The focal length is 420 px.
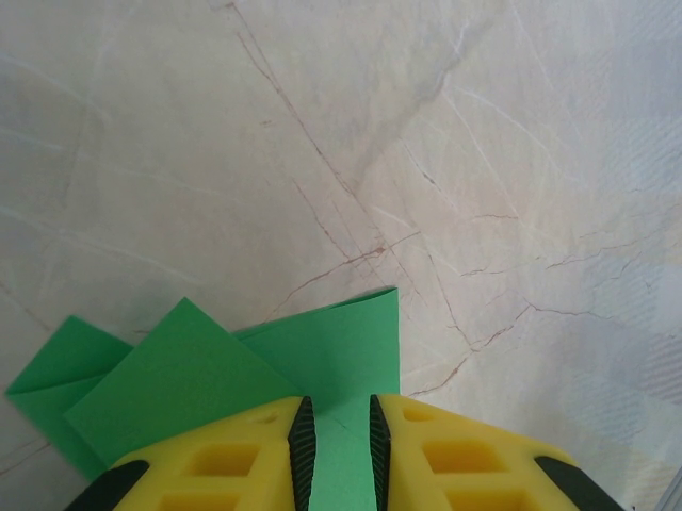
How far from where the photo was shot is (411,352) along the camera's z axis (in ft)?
0.38

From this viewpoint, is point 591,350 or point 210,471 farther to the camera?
point 591,350

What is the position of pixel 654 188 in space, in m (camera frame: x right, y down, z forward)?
(0.170, -0.036, 0.220)

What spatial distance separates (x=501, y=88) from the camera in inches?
4.71

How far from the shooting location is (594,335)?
199mm

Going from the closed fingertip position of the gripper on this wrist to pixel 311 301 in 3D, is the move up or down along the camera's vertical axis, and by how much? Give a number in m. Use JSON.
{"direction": "up", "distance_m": 0.026}

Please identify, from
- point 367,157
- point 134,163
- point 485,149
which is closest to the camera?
point 134,163

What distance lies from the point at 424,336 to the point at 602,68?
129 millimetres

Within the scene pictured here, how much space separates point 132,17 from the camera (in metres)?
0.06

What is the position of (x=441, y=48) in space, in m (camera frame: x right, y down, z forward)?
(0.026, -0.051, 0.102)

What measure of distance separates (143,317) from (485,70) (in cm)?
10.5

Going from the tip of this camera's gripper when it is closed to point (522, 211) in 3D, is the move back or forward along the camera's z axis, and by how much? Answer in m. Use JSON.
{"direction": "forward", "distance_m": 0.046}

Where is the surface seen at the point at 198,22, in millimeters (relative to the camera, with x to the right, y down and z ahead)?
(-22, -38, 66)

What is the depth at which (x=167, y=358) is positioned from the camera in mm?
72

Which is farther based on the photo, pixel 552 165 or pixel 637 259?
pixel 637 259

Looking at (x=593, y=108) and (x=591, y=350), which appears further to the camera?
(x=591, y=350)

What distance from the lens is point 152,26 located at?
2.46 inches

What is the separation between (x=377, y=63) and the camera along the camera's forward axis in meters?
0.09

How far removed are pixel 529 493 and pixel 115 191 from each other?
73 millimetres

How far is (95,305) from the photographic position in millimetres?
64

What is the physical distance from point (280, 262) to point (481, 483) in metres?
0.05

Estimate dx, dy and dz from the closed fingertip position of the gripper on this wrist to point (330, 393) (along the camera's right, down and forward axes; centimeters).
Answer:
(-0.2, -0.3, 0.5)

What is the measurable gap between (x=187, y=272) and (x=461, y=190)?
7.8 centimetres

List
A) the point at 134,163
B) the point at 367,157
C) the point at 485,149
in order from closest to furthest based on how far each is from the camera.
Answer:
1. the point at 134,163
2. the point at 367,157
3. the point at 485,149

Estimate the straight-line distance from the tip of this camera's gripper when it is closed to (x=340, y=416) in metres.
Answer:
0.01

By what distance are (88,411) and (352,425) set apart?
61 mm

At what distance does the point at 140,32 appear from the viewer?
0.06m
